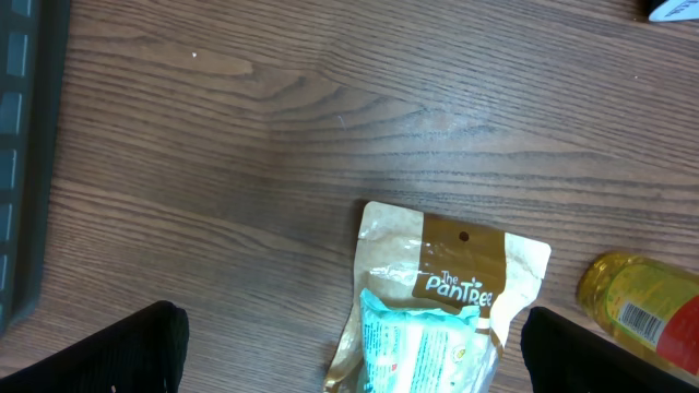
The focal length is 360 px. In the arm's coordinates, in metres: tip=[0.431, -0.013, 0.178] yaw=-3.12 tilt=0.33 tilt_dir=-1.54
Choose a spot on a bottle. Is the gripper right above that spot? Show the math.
Bottle: pixel (637, 293)
Spot straight below the gripper: (350, 212)
Offset right in the picture ≈ 0.191 m
Offset up in the picture ≈ -0.043 m
Picture right, in the arm's axes = (cos(yaw), sin(yaw)) = (cos(-3.12), sin(-3.12)) = (-1.000, -0.022)
Picture up, in the arm's axes = (-sin(yaw), cos(yaw)) = (0.022, -1.000)
Move = offset right × picture right + offset up × picture up = 0.191 × (-1.000, -0.022) + (-0.043) × (0.022, -1.000) = (-0.192, 0.039) m
Target = tip + move = (0.431, -0.013) + (-0.192, 0.039) = (0.239, 0.026) m
Distance to move = √((-0.192)² + 0.039²) = 0.196 m
Lined up (within 0.02 m)? 0.196 ≥ 0.02, so no
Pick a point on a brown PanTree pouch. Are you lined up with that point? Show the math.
Brown PanTree pouch: pixel (435, 262)
Spot straight below the gripper: (350, 212)
Offset right in the picture ≈ 0.059 m
Offset up in the picture ≈ -0.027 m
Picture right, in the arm's axes = (cos(yaw), sin(yaw)) = (cos(-3.12), sin(-3.12)) = (-1.000, -0.022)
Picture up, in the arm's axes = (-sin(yaw), cos(yaw)) = (0.022, -1.000)
Move = offset right × picture right + offset up × picture up = 0.059 × (-1.000, -0.022) + (-0.027) × (0.022, -1.000) = (-0.060, 0.026) m
Target = tip + move = (0.431, -0.013) + (-0.060, 0.026) = (0.371, 0.013) m
Distance to move = √((-0.060)² + 0.026²) = 0.065 m
Lined up (within 0.02 m)? 0.065 ≥ 0.02, so no
